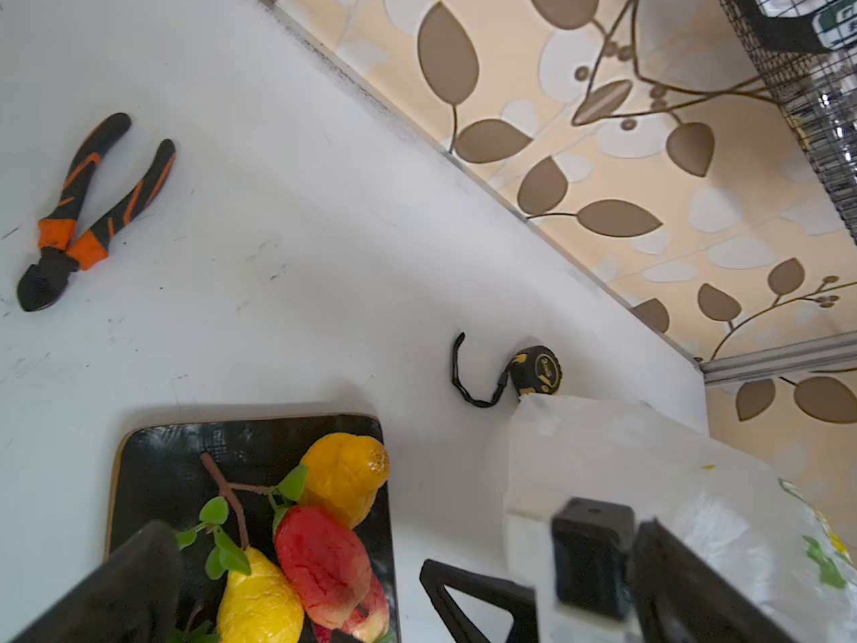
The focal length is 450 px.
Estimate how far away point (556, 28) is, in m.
0.483
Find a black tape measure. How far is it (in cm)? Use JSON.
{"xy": [531, 369], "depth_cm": 52.6}
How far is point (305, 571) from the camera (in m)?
0.285
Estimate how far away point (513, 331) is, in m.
0.578
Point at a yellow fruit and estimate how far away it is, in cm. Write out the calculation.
Location: (261, 614)
Edges: (220, 603), (302, 623)
Span in the image = √((302 − 220)² + (623 − 603)²) = 84 px
Real span ≈ 5.2 cm
Distance = focal length × real span ÷ span in the image = 450 × 5.2 ÷ 84 = 27.9 cm
